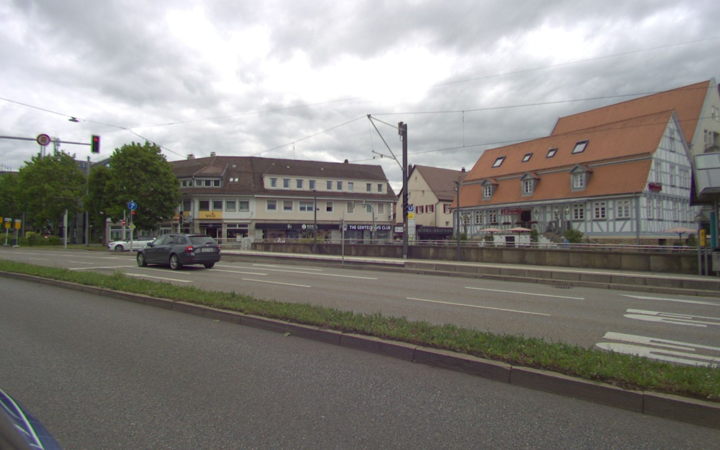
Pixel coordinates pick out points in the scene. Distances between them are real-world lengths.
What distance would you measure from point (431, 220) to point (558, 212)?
3294cm

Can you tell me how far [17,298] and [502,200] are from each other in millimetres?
37722

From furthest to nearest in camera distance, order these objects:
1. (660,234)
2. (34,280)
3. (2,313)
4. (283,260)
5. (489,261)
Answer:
1. (660,234)
2. (283,260)
3. (489,261)
4. (34,280)
5. (2,313)

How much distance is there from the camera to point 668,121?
32920mm

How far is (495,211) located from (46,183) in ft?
199

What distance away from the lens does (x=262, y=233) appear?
51879 mm

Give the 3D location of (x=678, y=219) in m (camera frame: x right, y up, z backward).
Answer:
(25.89, 0.47, -33.91)

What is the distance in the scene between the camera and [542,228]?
119ft

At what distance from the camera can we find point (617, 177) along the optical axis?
106 ft

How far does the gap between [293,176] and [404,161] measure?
112 feet

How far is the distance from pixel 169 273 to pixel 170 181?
31.5 m

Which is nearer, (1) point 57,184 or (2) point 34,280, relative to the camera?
(2) point 34,280

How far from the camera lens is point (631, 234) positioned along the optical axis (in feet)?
100.0

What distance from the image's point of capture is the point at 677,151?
3376cm

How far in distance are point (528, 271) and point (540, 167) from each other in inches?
986

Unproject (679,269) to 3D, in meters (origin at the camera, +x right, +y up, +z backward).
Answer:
(12.47, -1.67, -16.30)

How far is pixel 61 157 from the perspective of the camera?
193 ft

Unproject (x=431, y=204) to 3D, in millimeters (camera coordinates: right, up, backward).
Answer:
(11354, 3106, -64908)

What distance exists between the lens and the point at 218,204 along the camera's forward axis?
50.9 meters

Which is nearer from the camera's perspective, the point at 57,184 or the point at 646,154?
the point at 646,154

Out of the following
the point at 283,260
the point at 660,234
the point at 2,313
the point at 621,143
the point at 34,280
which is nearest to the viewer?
the point at 2,313

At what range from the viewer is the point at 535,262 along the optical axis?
19.3 m
